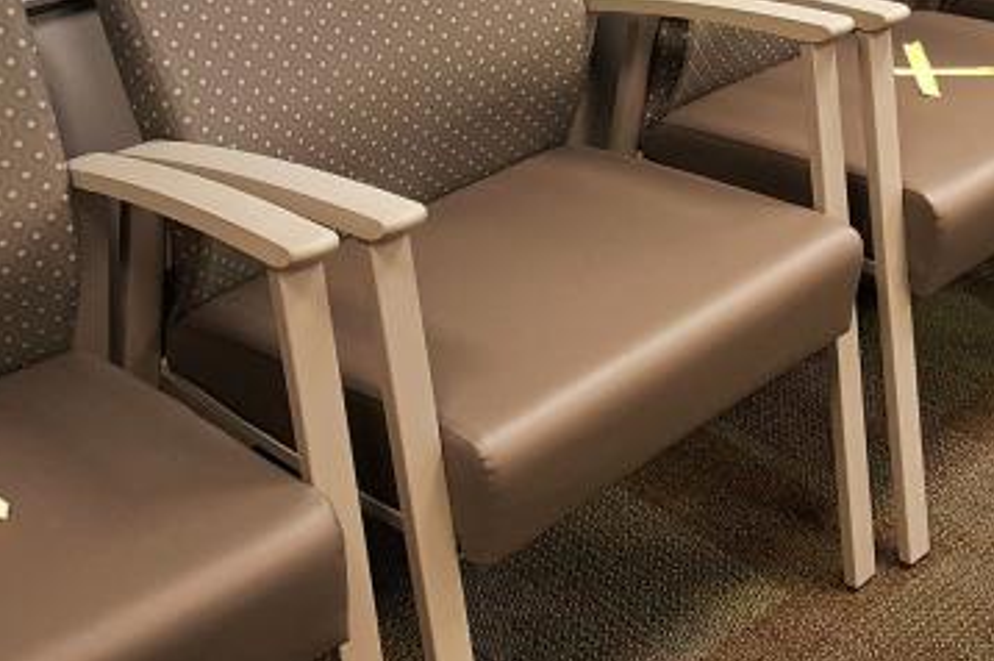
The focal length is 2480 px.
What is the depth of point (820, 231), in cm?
248.3
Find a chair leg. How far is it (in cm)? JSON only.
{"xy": [895, 301], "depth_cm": 262.1}
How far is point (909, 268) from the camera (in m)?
2.61
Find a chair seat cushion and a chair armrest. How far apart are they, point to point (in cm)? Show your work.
Chair seat cushion: at (559, 331), depth ≈ 231.8 cm
Chair armrest: at (292, 187), depth ≈ 221.7 cm
Gap across the image ≈ 26.9 cm
Depth gap = 231.8 - 221.7 = 10.1 cm
Straight-line distance = √(gap across the image² + depth gap²) = √(26.9² + 10.1²) = 28.7 cm
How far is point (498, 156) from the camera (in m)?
2.68
